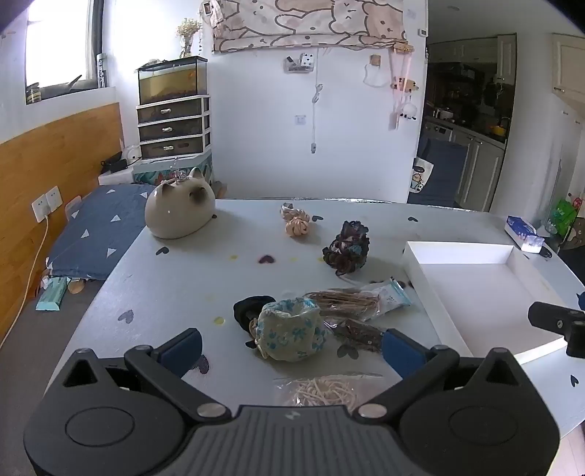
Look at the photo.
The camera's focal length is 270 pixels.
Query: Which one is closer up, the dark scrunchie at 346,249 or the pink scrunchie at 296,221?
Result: dark scrunchie
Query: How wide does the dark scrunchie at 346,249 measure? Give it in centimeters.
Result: 9.4
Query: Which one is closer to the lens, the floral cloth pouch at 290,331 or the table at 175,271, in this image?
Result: floral cloth pouch
